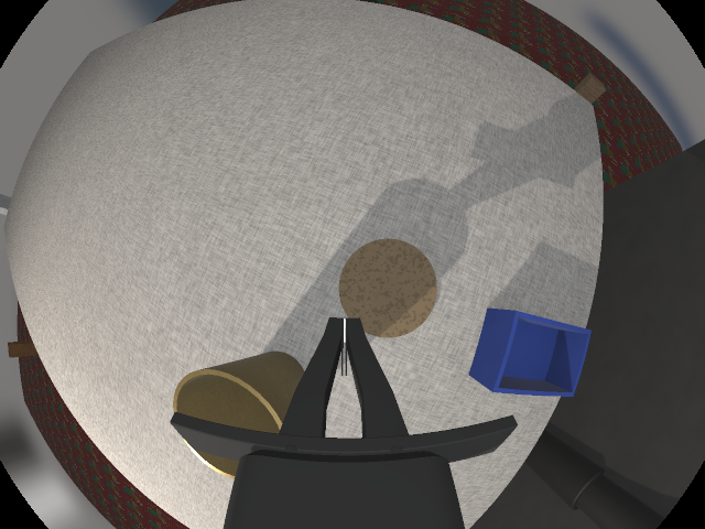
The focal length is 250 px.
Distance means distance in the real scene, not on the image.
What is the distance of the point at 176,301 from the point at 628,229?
0.82 metres

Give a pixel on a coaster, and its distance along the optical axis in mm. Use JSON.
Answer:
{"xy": [388, 288], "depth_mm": 215}

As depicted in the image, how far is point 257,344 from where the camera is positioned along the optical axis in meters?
0.22

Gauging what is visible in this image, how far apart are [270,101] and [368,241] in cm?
21.2

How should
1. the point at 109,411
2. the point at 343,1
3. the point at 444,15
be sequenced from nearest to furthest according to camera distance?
the point at 109,411
the point at 343,1
the point at 444,15

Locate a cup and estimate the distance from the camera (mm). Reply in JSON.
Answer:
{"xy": [236, 400], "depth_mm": 173}

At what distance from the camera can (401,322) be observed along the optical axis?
212 millimetres

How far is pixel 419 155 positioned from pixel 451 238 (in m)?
0.09

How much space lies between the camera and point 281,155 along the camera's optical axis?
23.8 centimetres

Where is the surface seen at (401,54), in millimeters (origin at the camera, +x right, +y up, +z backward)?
(67, 287, -254)

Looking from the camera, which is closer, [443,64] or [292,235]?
[292,235]

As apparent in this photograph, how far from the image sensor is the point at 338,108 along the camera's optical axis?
0.799ft

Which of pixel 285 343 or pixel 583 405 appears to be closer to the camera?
pixel 285 343

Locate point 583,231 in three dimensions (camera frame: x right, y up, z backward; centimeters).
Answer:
(28.9, 4.1, -21.8)

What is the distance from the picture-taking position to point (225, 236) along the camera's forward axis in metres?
0.23

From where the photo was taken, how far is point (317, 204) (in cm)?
23.1

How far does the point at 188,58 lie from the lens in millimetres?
276

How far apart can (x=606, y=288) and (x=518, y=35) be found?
2632 mm

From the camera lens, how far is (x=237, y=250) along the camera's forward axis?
22.8 centimetres

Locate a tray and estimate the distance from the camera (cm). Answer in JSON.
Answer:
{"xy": [529, 354], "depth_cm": 20.3}
